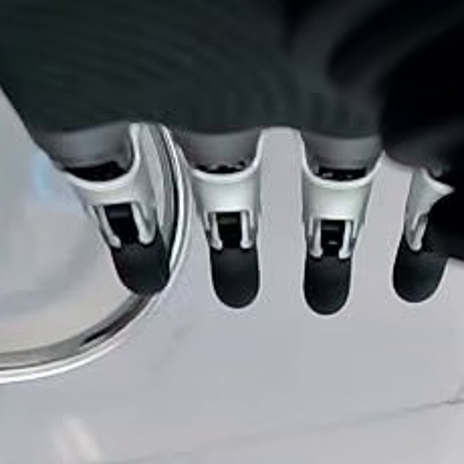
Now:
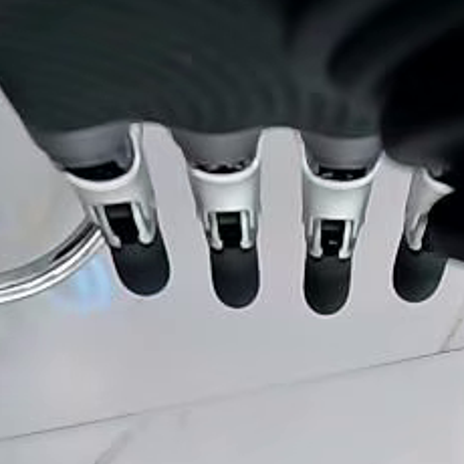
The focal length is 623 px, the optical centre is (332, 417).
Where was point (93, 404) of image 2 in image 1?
[110, 447]
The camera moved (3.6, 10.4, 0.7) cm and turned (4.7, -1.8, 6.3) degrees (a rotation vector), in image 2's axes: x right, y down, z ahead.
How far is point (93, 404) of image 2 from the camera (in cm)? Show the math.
Same point in image 1: (110, 447)
Lens distortion: small
Corrected for the turn = (110, 447) rotated by (-4.7, 1.8, -6.3) degrees = (137, 521)
Parallax in y = 521 − 404 = 117 px
Pixels from centre = 521 − 417 = 104 px
Depth = (focal length × move down − pixels from centre × move ahead) ÷ parallax = (623 × 10.4 − 104 × 0.7) ÷ 117 = (6479.2 − 72.8) ÷ 117 = 6406.4 ÷ 117 = 54.8 cm
